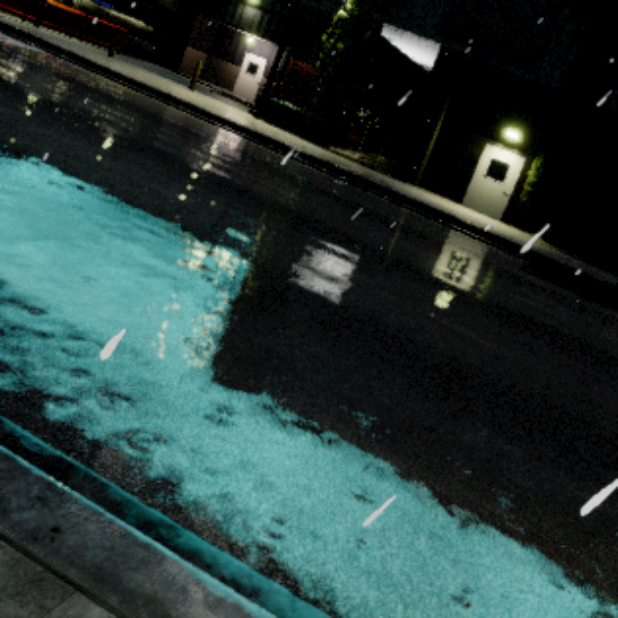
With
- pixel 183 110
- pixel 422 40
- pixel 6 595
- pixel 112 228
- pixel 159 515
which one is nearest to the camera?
pixel 6 595

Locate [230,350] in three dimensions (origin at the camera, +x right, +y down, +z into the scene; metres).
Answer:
(-0.56, 0.29, 5.15)

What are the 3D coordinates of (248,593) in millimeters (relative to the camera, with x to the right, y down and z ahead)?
(-216, 1161, 2867)

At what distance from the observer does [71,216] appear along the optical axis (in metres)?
6.87

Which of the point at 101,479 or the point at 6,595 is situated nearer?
the point at 6,595

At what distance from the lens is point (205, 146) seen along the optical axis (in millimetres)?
14658

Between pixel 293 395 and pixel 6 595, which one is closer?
pixel 6 595

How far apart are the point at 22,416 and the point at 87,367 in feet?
2.19

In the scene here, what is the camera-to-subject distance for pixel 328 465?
407 cm

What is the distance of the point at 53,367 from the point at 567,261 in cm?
1577

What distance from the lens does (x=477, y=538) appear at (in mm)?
3822

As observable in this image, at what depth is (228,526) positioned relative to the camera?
3.32 m

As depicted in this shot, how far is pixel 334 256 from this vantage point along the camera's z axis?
361 inches

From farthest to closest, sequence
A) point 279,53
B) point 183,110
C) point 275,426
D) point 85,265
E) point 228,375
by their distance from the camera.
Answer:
point 279,53 > point 183,110 > point 85,265 > point 228,375 > point 275,426

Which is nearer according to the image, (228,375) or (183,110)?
(228,375)

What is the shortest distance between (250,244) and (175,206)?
1227mm

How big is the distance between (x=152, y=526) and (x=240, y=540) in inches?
16.9

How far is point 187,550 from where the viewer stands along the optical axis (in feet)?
9.84

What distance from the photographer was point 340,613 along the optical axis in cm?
300

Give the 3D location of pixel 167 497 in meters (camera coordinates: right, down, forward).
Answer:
(-0.65, 0.89, 3.39)

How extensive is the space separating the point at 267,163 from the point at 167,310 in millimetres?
10822

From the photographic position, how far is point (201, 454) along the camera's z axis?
379 centimetres

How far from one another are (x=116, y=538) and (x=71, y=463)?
78 centimetres
